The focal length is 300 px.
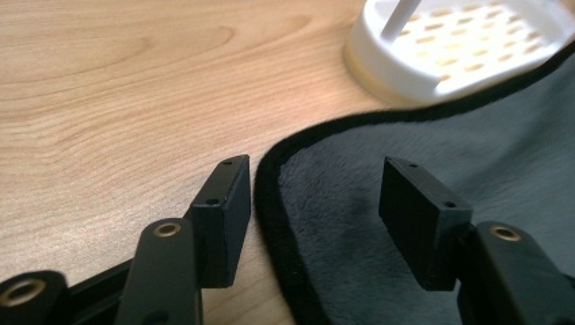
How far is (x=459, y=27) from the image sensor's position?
187mm

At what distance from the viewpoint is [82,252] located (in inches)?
3.64

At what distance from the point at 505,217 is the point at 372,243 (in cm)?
6.8

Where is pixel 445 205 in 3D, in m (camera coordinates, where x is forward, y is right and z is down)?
(0.070, 0.038, 0.010)

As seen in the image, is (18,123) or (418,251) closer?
(418,251)

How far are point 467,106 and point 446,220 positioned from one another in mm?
122

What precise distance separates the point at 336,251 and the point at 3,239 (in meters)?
0.106

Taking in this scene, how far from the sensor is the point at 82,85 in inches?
4.80

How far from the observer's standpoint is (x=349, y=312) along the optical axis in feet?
0.280

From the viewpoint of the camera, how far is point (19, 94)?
0.114 m

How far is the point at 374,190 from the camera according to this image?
0.108 m

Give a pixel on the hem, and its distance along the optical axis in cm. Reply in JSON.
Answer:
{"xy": [271, 203], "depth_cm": 10.4}

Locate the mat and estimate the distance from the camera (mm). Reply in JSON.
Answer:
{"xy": [473, 136], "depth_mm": 150}

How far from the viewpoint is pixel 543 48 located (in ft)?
0.634

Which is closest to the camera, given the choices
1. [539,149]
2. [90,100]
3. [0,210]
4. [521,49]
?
[0,210]

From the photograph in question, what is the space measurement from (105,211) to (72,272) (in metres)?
0.020

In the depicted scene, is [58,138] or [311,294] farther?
[58,138]

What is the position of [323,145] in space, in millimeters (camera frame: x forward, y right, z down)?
(124, 15, -7)

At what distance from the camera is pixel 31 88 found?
11.6cm
